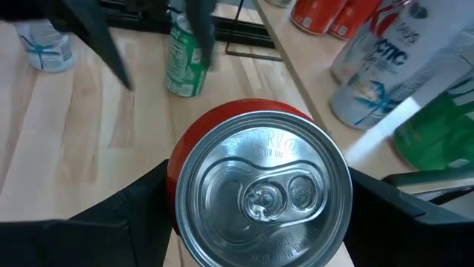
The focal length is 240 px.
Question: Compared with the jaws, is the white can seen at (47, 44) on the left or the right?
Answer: left

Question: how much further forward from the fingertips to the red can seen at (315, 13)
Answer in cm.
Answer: 28.8

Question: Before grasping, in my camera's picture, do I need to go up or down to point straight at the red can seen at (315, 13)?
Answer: up

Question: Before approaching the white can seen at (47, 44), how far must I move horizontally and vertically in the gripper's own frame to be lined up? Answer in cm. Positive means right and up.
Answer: [-26.8, 5.1]

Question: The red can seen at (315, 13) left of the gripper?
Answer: No.

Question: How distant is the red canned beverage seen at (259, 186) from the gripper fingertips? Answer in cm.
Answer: 3.3

